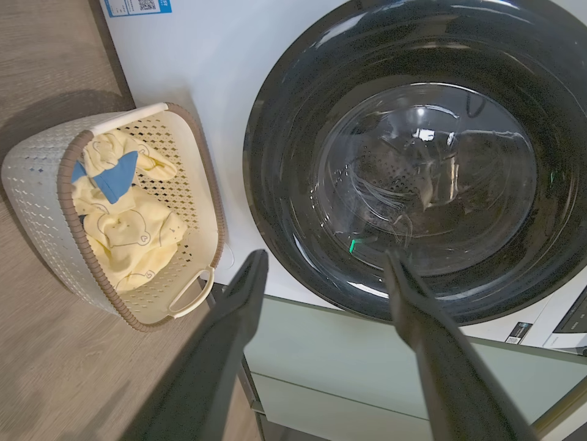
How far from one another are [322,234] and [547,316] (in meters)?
0.402

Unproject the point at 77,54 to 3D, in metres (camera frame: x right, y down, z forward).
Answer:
(-0.302, -0.232, 0.431)

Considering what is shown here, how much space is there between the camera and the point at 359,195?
0.459 metres

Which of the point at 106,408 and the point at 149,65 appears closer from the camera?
the point at 149,65

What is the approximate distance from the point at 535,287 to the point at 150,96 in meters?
0.638

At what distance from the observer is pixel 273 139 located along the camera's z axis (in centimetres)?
40.2

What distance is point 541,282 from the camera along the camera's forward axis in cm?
38.2

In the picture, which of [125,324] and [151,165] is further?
[125,324]

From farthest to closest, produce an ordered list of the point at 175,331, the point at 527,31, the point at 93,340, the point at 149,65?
the point at 175,331
the point at 93,340
the point at 149,65
the point at 527,31

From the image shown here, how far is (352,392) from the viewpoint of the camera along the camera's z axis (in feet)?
2.738

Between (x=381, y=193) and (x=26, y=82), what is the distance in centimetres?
48.5

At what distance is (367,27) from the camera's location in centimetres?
28.6

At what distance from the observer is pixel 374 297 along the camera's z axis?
509 millimetres

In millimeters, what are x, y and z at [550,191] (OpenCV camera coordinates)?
(327, -37, 343)

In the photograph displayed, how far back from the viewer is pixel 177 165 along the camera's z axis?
503 mm

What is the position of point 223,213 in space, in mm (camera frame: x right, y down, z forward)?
(-127, -12, 568)

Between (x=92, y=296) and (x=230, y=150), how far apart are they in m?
0.268

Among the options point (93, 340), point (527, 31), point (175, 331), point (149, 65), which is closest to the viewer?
point (527, 31)

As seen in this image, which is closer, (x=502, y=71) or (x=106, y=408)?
(x=502, y=71)

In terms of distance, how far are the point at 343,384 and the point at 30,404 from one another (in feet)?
2.171

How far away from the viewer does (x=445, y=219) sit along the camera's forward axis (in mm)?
434

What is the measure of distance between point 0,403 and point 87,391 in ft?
0.447

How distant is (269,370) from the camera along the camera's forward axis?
92.0cm
